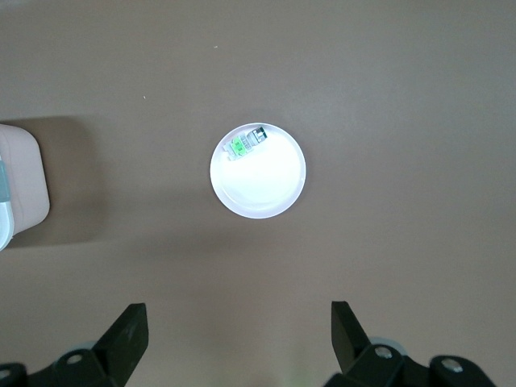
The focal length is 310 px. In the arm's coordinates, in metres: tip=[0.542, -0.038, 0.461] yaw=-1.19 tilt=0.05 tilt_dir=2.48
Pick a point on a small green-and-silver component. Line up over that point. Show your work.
Small green-and-silver component: pixel (240, 145)
Going straight down, the gripper lands at: (261, 192)
Gap right in the image ≈ -0.037 m
Gap up in the image ≈ 0.092 m
Image right, in the arm's axes = (cos(yaw), sin(yaw)) = (cos(-1.19), sin(-1.19)) = (0.372, -0.928)
Image up, in the arm's axes = (-sin(yaw), cos(yaw)) = (0.928, 0.372)
Move = gap right · image right + gap up · image up = -0.037 · (0.372, -0.928) + 0.092 · (0.928, 0.372) = (0.072, 0.069) m
New position = tip + move = (0.542, -0.038) + (0.072, 0.069) = (0.614, 0.031) m
Length of the move = √(0.072² + 0.069²) = 0.100 m
Lined up before the move (within 0.02 m)? 0.100 ≥ 0.02, so no
